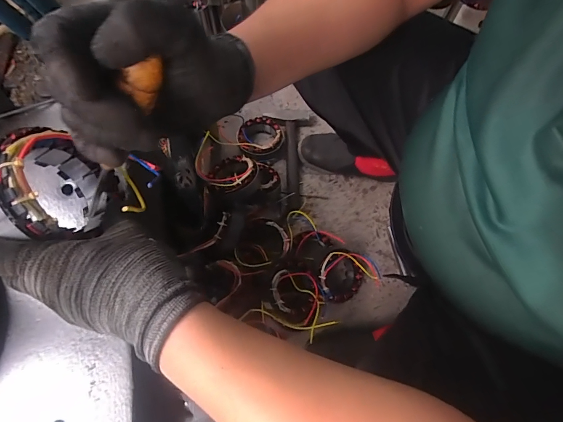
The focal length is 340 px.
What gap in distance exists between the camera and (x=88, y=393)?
0.297 m

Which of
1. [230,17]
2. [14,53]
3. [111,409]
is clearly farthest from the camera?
[230,17]

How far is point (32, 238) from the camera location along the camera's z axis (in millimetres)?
248

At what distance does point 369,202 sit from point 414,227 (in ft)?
1.510

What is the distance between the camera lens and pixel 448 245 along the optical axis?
0.334 metres

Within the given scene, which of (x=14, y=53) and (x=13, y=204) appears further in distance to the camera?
(x=14, y=53)

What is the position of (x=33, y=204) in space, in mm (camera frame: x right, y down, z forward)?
(-181, -5, 246)

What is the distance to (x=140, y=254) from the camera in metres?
0.249

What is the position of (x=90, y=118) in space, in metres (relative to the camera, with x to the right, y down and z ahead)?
(-0.122, -0.059, 0.214)

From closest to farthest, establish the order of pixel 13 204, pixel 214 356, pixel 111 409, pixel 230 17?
pixel 214 356
pixel 13 204
pixel 111 409
pixel 230 17

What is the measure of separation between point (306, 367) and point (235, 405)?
5.2 cm

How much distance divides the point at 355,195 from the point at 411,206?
0.462 m

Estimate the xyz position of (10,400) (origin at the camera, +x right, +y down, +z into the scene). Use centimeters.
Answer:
(-24.0, 16.9, 29.9)

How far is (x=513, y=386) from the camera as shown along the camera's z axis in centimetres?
33.8

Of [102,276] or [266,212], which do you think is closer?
[102,276]

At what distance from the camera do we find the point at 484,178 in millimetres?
284

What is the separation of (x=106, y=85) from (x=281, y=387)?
0.706 feet

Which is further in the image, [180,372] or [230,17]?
[230,17]

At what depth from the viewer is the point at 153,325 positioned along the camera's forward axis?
226 mm

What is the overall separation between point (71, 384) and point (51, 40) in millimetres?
281

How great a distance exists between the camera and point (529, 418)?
0.307m

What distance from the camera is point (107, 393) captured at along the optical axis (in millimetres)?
297
